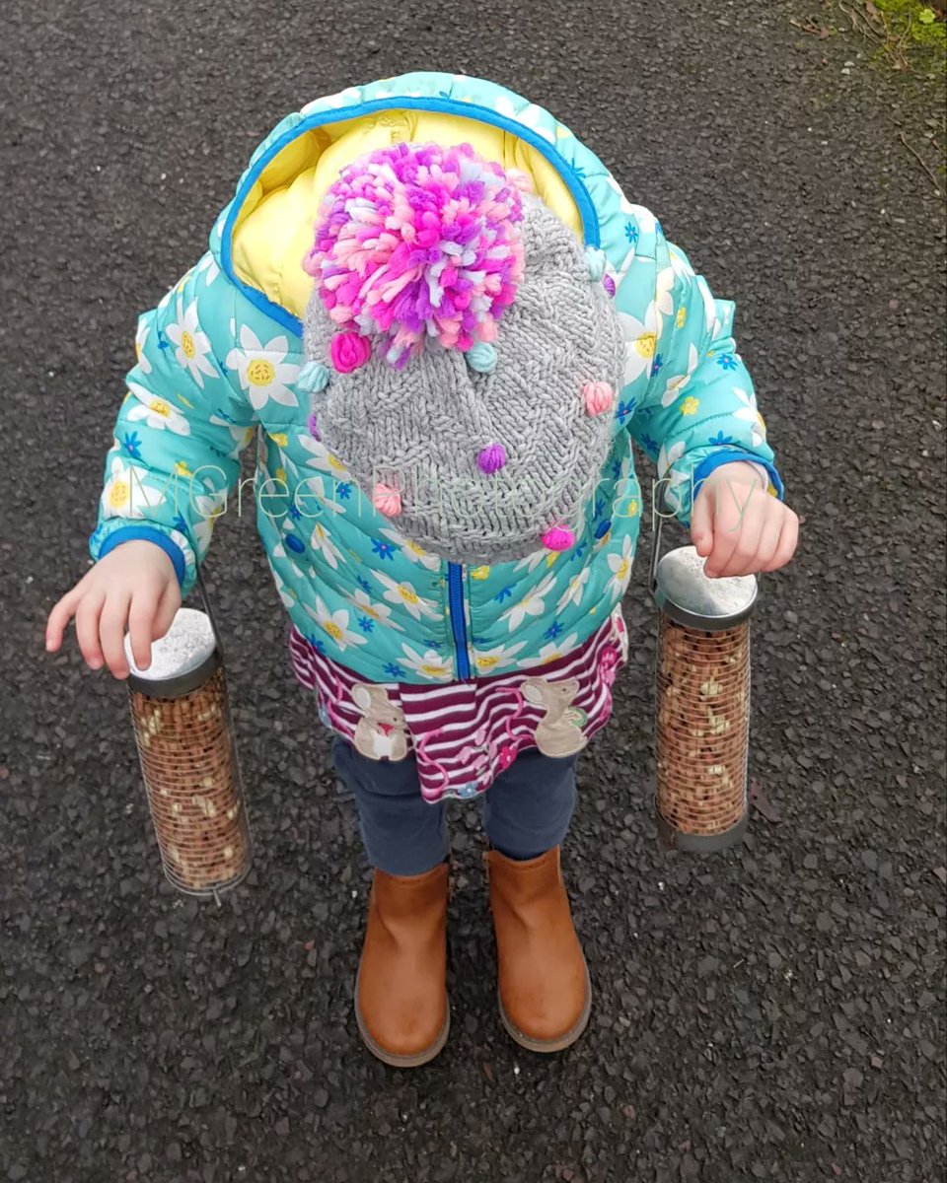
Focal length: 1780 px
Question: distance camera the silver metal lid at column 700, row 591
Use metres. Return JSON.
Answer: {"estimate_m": 1.28}

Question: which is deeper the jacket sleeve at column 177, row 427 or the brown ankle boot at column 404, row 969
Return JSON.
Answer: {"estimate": "brown ankle boot"}

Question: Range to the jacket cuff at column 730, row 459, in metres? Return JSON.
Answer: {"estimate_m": 1.22}

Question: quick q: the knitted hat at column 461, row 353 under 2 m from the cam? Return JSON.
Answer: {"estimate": true}

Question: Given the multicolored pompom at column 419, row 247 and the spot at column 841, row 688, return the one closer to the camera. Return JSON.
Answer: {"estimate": "multicolored pompom at column 419, row 247"}

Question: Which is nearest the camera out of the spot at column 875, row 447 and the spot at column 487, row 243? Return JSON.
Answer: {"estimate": "spot at column 487, row 243"}

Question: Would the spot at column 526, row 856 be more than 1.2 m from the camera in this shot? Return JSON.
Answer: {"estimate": true}

